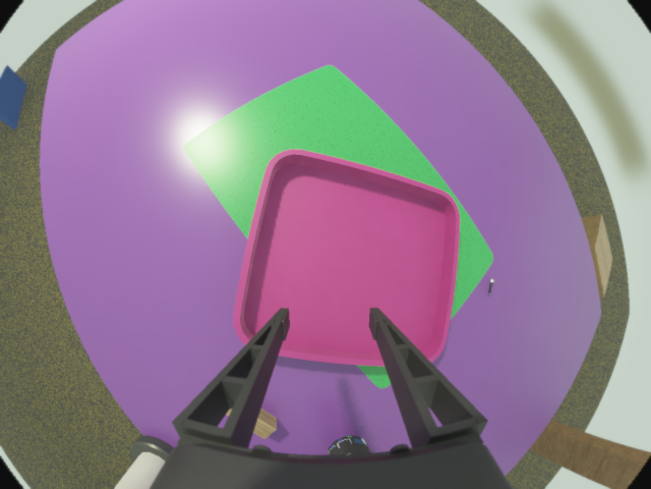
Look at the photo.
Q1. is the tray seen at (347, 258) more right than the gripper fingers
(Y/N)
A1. Y

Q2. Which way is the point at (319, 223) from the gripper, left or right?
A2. Left for the point at (319, 223).

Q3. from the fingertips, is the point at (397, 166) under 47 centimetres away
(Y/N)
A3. Y

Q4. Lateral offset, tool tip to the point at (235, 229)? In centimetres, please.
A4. About 10.5 centimetres left.

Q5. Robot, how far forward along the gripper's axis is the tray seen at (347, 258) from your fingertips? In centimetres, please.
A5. Estimated 12.1 centimetres.

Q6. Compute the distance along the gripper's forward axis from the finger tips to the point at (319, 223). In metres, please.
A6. Roughly 0.126 metres.

